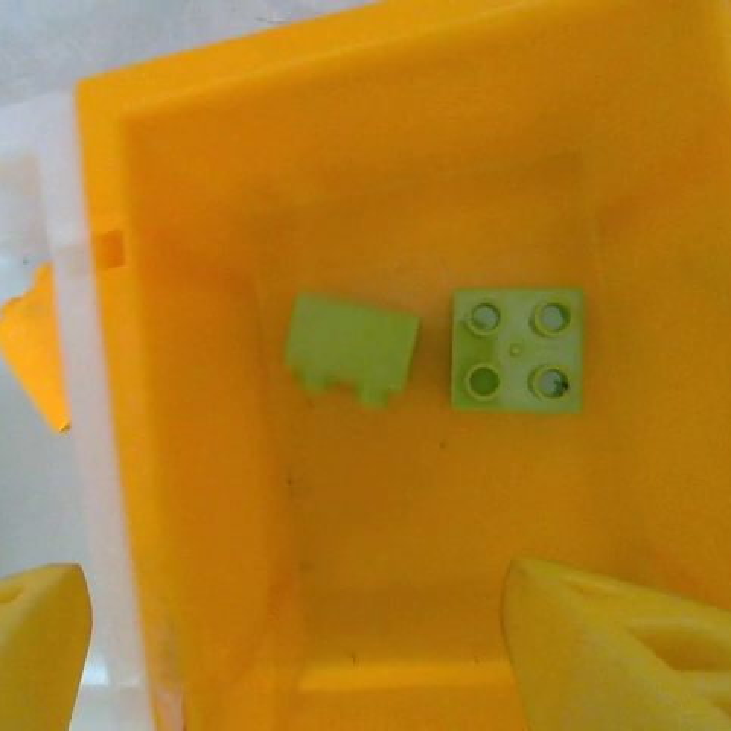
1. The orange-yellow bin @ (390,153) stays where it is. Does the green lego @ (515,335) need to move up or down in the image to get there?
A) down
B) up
B)
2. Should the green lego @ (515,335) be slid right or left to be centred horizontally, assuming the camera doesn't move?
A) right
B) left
B)
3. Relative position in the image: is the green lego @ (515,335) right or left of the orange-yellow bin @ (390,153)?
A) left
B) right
B)
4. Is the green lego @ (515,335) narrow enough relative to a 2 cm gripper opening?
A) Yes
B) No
B)
